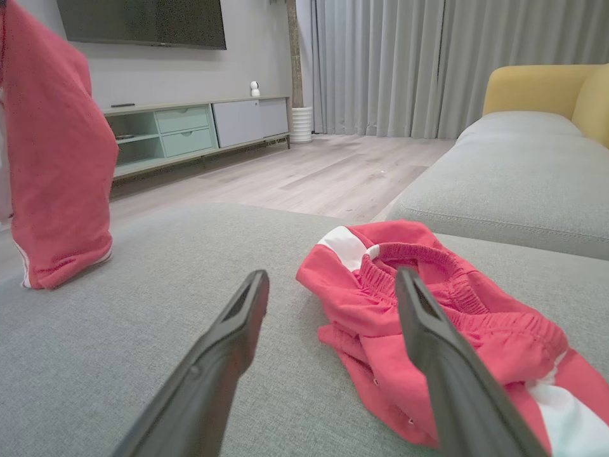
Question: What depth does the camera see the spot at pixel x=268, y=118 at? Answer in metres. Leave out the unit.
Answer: 2.98

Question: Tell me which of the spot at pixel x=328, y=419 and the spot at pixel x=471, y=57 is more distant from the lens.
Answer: spot at pixel x=471, y=57

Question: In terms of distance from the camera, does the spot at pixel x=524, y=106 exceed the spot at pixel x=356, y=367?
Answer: Yes

